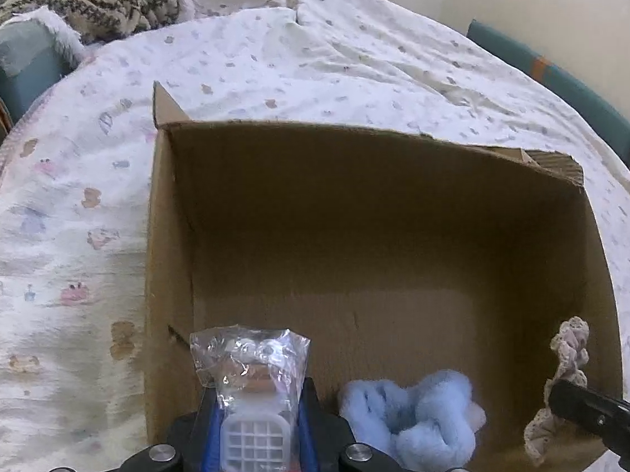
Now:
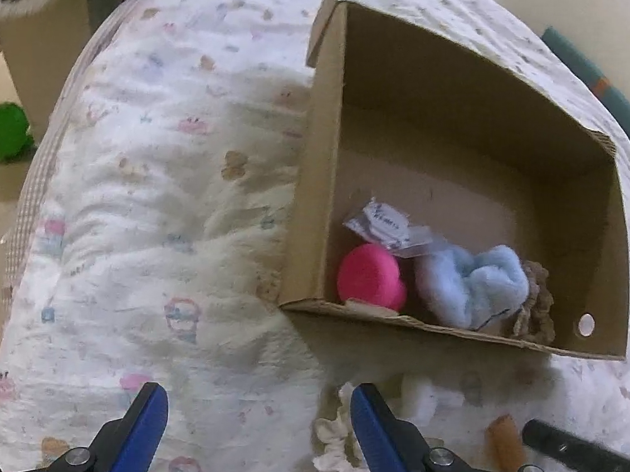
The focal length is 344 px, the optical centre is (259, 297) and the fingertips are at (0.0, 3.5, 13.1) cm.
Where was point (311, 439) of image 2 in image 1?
out of view
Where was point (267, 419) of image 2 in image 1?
out of view
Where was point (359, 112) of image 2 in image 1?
[233, 240]
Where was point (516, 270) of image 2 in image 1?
[456, 427]
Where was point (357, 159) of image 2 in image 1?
[242, 305]
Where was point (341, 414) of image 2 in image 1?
out of view
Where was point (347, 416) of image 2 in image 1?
out of view
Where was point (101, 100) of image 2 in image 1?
out of view
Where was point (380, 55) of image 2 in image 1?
[236, 174]
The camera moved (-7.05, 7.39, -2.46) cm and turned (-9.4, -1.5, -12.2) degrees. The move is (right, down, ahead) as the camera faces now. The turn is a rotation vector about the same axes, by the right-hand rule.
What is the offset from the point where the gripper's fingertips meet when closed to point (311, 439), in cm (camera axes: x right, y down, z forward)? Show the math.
Match in image 1: out of view, so can't triangulate
Depth by eye: about 18.2 cm
Right of the camera: about 3.0 cm
Down from the camera: about 8.1 cm
From the fingertips = (right, down, depth) - fingertips = (3.0, 8.1, 18.2) - (0.0, 3.5, 13.1) = (3.0, 4.6, 5.1) cm
Is that point where the fingertips would close? no
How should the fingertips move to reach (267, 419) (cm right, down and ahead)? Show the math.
Match in image 1: out of view, so can't triangulate
Depth by eye: about 18.3 cm
Right of the camera: about 0.4 cm
Down from the camera: about 6.8 cm
From the fingertips = (right, down, depth) - fingertips = (0.4, 6.8, 18.3) - (0.0, 3.5, 13.1) = (0.4, 3.3, 5.2) cm
Is that point where the fingertips would close? no
